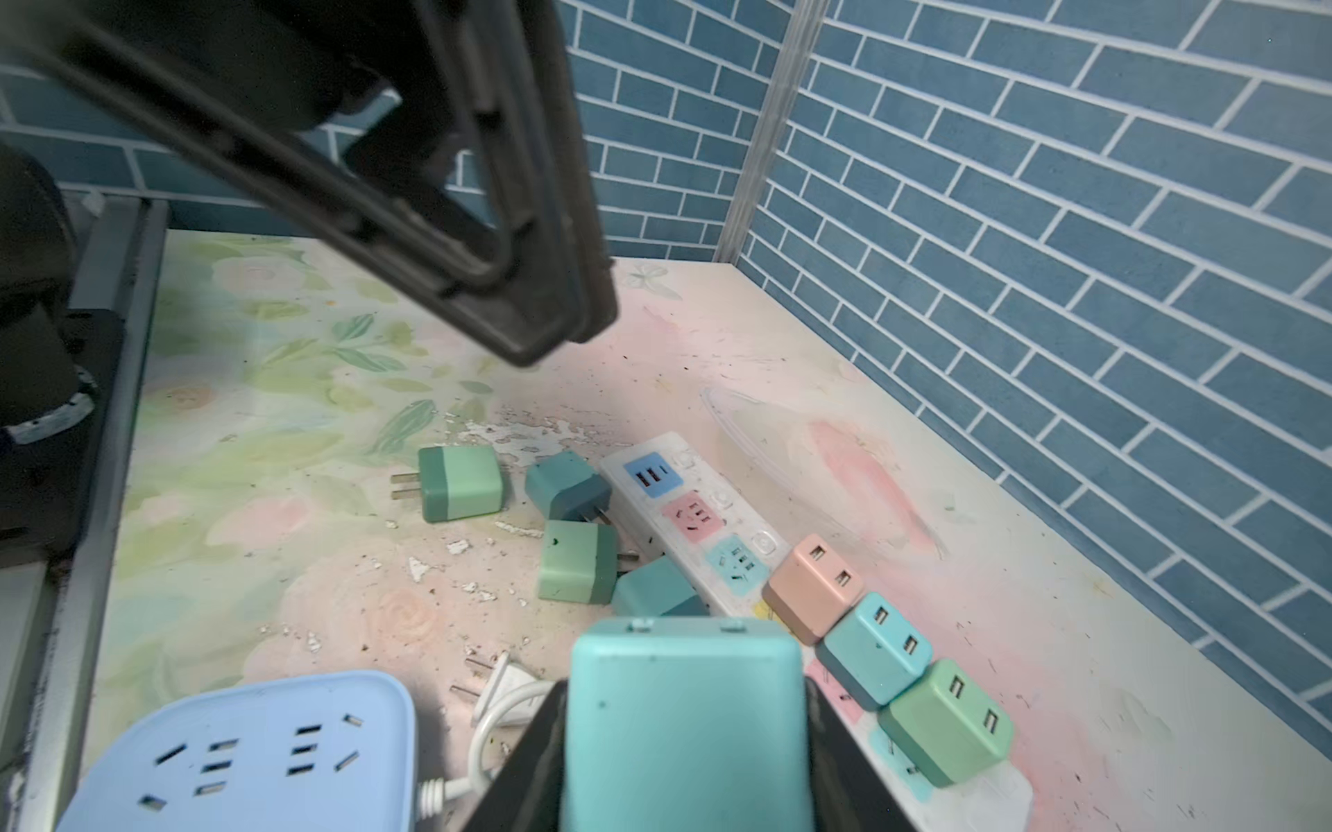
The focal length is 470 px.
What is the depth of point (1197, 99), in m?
0.41
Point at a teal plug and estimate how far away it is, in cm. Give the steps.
Location: (566, 489)
Opposite edges: (542, 513), (591, 466)
Apparent span = sqrt((591 - 542)^2 + (513 - 466)^2) = 68 px
Actual span ≈ 4.4 cm
Depth = focal length * actual span / apparent span = 470 * 4.4 / 68 = 30.4 cm
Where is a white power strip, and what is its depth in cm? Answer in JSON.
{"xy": [677, 509], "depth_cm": 32.4}
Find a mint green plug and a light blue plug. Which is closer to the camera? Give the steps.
Mint green plug: pixel (576, 576), depth ≈ 27.0 cm
Light blue plug: pixel (876, 651), depth ≈ 24.1 cm
Comparison: 24.1 < 27.0
Answer: light blue plug
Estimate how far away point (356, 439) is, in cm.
32.6
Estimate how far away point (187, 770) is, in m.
0.16
